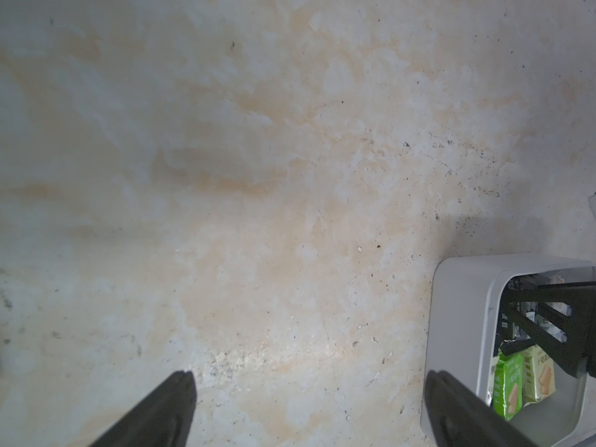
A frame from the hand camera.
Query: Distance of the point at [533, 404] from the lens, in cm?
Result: Around 29.9 centimeters.
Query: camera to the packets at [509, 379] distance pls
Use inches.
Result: Approximately 9.9 inches.
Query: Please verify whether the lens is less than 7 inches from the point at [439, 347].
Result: No.
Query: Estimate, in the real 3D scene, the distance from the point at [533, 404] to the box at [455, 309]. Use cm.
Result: About 21.2 centimeters, straight-line.
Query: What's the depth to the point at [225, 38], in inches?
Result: The point at [225, 38] sits about 6.2 inches away.
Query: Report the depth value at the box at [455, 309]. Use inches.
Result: Close to 8.8 inches.
